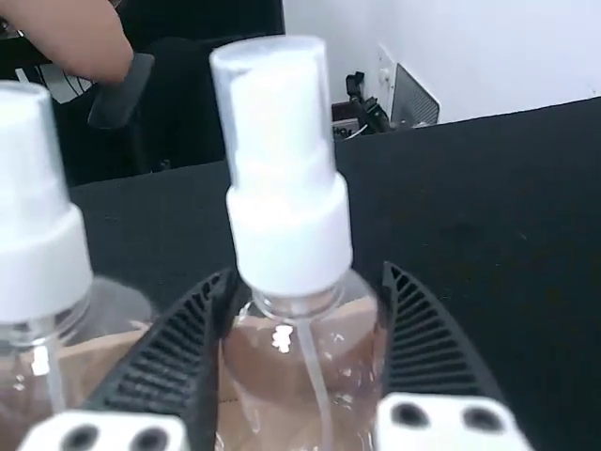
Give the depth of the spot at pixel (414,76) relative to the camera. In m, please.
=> around 1.11 m
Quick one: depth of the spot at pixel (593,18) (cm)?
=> around 54 cm
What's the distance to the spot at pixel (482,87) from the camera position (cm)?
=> around 83 cm
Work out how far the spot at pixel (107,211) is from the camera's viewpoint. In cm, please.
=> around 27 cm
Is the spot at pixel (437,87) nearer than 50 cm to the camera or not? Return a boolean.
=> false
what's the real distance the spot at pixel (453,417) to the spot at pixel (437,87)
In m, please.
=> around 1.04 m
